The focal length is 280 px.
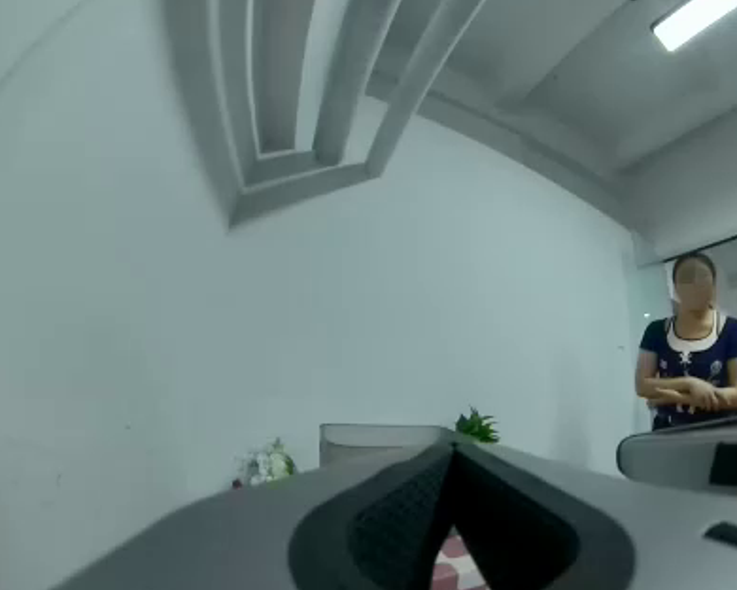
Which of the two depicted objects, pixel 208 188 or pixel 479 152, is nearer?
pixel 208 188

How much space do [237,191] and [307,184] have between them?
0.898 ft

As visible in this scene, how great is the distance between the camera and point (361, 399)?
101.8cm

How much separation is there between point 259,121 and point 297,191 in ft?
1.020

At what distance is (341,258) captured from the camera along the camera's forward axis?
1.127 meters

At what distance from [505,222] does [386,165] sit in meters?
0.699

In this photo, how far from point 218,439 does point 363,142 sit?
4.350 feet

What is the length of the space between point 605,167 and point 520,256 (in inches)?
77.70

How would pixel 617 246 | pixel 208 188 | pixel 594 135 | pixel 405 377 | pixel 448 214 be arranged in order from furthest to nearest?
1. pixel 594 135
2. pixel 617 246
3. pixel 448 214
4. pixel 405 377
5. pixel 208 188

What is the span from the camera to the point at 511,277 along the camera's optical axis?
1.296 m

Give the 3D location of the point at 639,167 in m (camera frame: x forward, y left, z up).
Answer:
(1.874, -2.599, 1.371)

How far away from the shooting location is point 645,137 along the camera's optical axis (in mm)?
1665

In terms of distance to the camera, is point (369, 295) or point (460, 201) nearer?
point (369, 295)

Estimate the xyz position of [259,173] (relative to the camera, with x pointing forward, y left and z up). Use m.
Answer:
(1.134, 0.453, 0.485)

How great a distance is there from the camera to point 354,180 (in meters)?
1.220

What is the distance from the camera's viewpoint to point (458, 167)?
138.2 cm

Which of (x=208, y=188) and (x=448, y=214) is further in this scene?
(x=448, y=214)

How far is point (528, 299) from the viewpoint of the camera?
129.2 centimetres

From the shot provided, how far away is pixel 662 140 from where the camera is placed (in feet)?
5.119

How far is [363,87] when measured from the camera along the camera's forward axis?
86.7cm

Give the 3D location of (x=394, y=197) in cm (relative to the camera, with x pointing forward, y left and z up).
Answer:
(124.5, -10.1, 43.5)

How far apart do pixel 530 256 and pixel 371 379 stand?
1.059 meters

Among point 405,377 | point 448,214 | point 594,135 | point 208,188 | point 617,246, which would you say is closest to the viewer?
point 208,188
